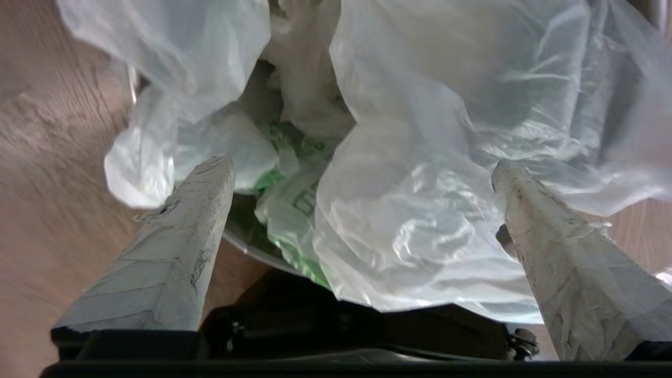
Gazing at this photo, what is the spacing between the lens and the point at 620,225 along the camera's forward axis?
52.4 cm

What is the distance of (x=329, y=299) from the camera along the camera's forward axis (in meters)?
0.404

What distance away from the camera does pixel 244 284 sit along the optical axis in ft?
2.221

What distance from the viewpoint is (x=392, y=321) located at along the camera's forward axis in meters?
0.359

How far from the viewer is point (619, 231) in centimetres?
53.6

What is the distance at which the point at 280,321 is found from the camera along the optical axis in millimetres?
401
